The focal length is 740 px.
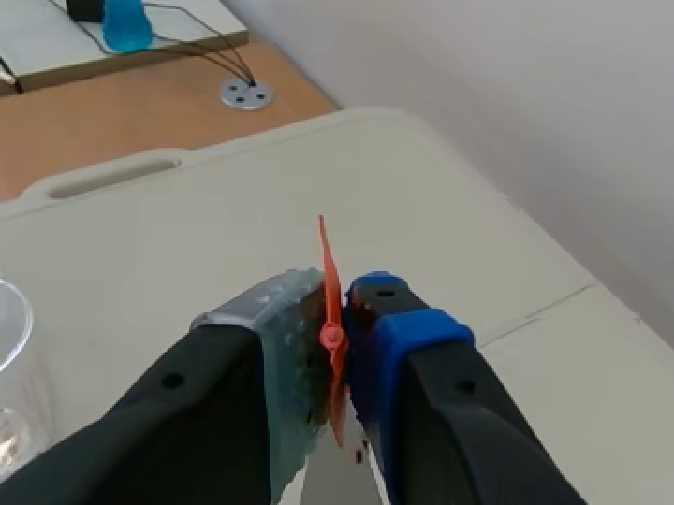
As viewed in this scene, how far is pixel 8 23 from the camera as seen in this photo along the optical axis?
3.616 ft

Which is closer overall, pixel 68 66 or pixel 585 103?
pixel 585 103

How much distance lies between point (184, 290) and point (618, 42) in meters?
0.422

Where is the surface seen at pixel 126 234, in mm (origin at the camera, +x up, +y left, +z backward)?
(12, 149, -542)

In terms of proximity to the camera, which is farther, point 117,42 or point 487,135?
point 117,42

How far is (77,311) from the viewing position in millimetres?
492

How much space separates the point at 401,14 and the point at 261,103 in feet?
0.843

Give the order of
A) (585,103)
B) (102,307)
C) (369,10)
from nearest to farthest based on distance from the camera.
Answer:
(102,307)
(585,103)
(369,10)

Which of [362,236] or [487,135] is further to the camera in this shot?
[487,135]

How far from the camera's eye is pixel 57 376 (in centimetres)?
45.6

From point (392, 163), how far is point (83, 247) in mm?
254

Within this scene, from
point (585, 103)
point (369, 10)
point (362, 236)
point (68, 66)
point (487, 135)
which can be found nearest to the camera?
point (362, 236)

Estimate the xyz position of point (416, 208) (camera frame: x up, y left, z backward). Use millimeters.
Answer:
(35, -64, -588)

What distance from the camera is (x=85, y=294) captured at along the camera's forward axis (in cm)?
50.2

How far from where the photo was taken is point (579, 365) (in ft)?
1.598

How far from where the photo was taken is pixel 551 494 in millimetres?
67

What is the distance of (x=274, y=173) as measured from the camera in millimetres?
603

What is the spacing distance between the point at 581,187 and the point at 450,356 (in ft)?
2.179

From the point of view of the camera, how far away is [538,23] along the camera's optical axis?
2.281 ft

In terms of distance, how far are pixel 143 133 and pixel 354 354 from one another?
89.7 centimetres

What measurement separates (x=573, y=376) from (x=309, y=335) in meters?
0.402

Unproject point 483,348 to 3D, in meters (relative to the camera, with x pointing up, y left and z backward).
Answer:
(-0.066, -0.101, -0.493)

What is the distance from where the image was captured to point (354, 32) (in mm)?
960
